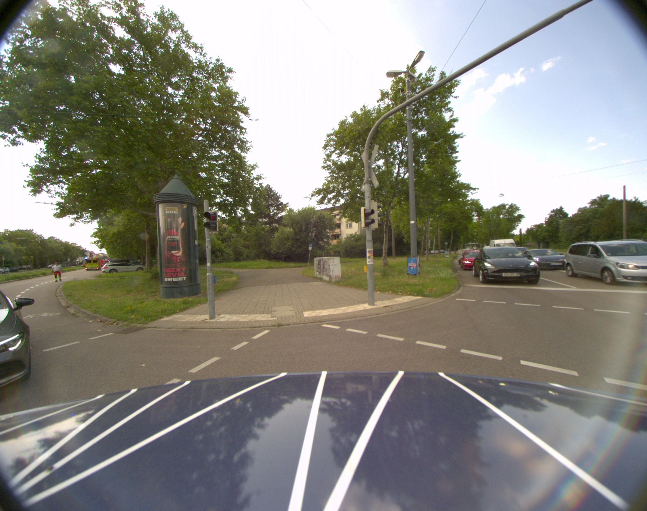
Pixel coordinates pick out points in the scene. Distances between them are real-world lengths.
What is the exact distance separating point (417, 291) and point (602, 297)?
17.3 feet

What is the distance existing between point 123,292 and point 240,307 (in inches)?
318

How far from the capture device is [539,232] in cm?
7366

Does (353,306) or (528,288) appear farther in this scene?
(528,288)

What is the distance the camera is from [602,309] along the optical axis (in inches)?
225

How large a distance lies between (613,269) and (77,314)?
61.3 ft

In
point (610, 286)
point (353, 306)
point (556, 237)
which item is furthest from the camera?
point (556, 237)

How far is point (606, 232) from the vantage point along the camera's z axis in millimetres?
41966

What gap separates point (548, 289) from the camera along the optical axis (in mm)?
8724

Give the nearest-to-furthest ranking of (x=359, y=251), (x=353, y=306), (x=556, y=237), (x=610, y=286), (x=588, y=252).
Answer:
(x=353, y=306) → (x=610, y=286) → (x=588, y=252) → (x=359, y=251) → (x=556, y=237)

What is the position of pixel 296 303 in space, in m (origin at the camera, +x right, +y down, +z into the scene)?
(-1.03, 1.67, 8.28)

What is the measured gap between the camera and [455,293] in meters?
8.58

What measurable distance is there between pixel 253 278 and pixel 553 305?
1682cm

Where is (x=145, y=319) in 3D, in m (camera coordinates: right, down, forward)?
(-5.17, 1.78, 6.55)

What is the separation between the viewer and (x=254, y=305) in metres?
8.37

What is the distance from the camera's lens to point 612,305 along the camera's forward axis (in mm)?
6183

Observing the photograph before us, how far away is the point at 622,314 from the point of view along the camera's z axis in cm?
533

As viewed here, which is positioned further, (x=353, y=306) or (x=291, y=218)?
(x=291, y=218)

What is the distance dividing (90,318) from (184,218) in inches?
179

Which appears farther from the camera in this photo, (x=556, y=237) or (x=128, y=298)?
(x=556, y=237)

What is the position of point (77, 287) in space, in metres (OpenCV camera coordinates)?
(-15.44, 1.86, 14.17)

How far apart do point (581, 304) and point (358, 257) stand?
38.6 meters

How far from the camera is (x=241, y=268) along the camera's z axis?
1125 inches
